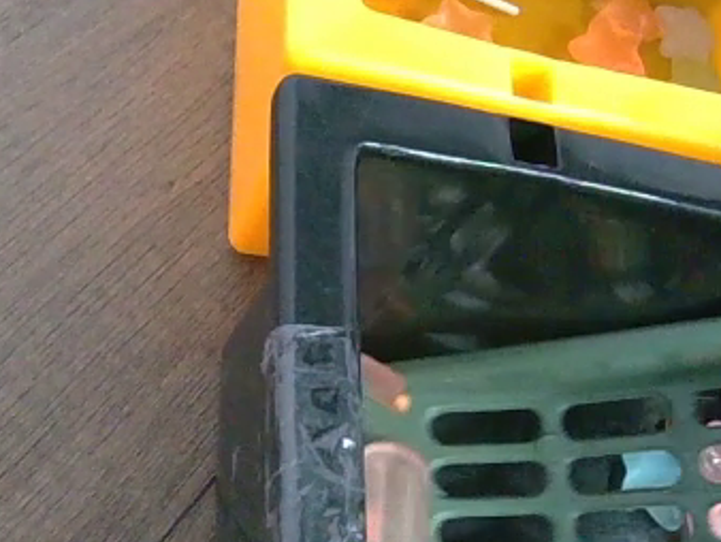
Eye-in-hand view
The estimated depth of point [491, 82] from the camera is 4 inches.
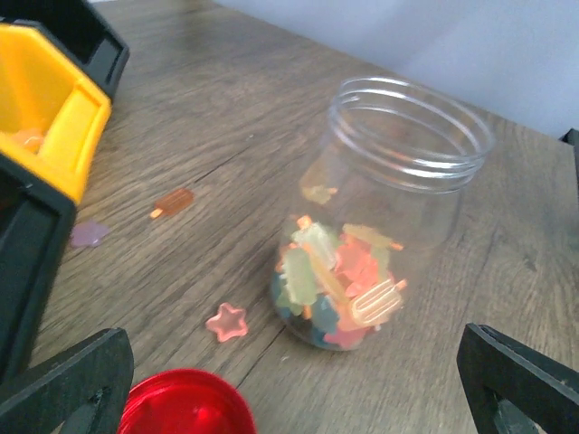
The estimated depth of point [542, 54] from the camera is 19 inches.
